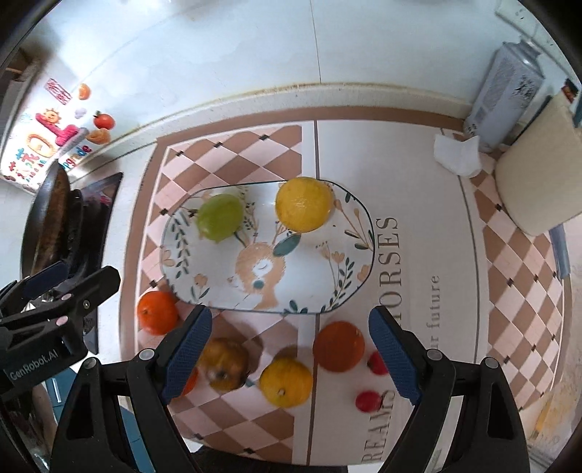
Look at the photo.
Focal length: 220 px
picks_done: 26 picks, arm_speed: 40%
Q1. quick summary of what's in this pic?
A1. A black two-jawed gripper is over a counter with a patterned covering, where a white dish holds two pieces of fruit and more fruit lies around it.

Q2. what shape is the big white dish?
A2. It's a rectangle with rounded corners.

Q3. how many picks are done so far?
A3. 26 picks are done so far.

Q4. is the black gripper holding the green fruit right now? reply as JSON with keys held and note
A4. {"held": false, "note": "the green fruit is resting on the plate, not in the gripper"}

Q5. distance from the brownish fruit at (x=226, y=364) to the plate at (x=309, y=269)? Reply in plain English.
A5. roughly 14.2 centimetres

